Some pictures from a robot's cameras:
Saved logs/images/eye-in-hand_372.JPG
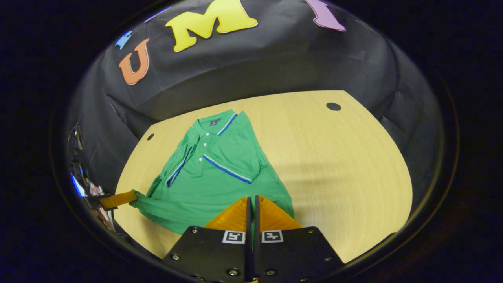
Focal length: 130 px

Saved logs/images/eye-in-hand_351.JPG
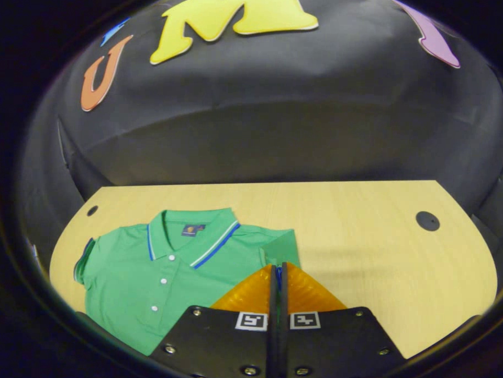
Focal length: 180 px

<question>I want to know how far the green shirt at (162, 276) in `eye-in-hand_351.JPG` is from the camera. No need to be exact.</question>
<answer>Its depth is about 21 centimetres.</answer>
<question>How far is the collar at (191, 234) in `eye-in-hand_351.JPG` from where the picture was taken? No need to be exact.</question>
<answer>28 centimetres or so.</answer>
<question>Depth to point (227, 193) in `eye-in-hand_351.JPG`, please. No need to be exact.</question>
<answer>Point (227, 193) in `eye-in-hand_351.JPG` sits about 37 centimetres away.</answer>
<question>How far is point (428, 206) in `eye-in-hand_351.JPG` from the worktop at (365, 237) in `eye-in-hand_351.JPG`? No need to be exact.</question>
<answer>Straight line: 19 centimetres.</answer>
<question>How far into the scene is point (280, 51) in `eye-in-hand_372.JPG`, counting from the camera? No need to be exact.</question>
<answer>34 centimetres from the camera.</answer>
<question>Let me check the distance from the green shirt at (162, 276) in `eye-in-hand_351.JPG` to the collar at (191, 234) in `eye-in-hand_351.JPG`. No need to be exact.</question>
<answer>I'd say 10 centimetres.</answer>
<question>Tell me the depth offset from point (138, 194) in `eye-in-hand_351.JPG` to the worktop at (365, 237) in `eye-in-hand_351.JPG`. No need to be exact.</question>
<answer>I'd say -23 centimetres.</answer>
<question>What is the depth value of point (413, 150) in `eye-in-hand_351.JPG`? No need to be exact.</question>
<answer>Roughly 26 centimetres.</answer>
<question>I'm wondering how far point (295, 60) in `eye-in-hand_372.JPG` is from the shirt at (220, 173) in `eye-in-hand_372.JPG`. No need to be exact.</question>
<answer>50 centimetres</answer>
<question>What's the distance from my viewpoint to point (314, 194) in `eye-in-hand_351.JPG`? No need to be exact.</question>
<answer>32 centimetres from the camera.</answer>
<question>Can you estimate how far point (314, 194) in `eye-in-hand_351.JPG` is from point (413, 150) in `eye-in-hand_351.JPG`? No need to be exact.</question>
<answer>Best guess: 26 centimetres.</answer>
